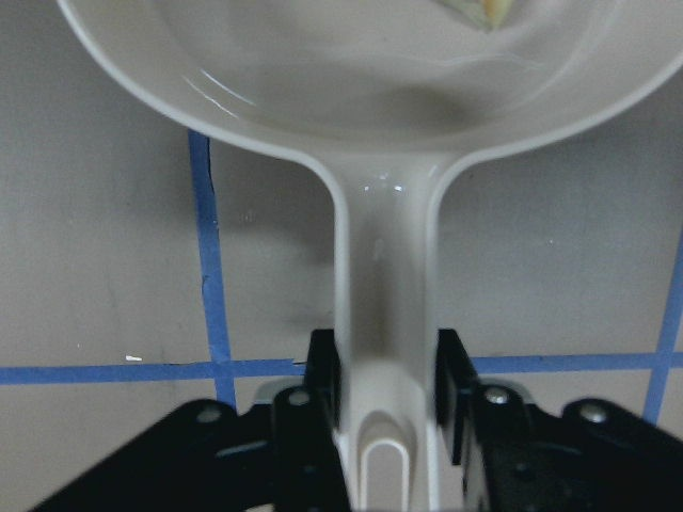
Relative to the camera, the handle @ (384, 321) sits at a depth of 15.3 cm.
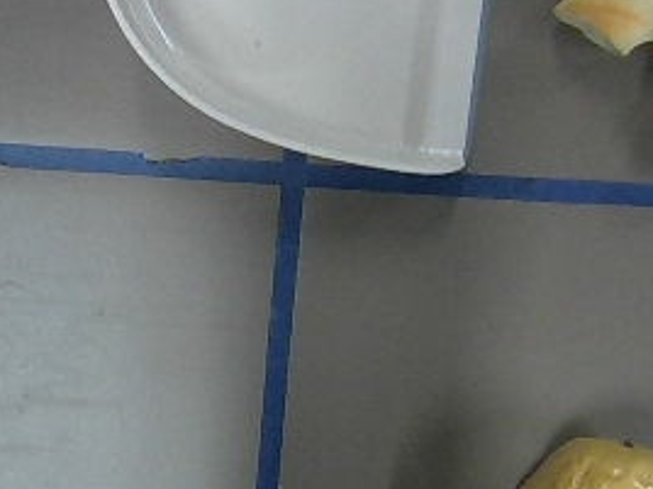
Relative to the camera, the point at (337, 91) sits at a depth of 47.7 cm.
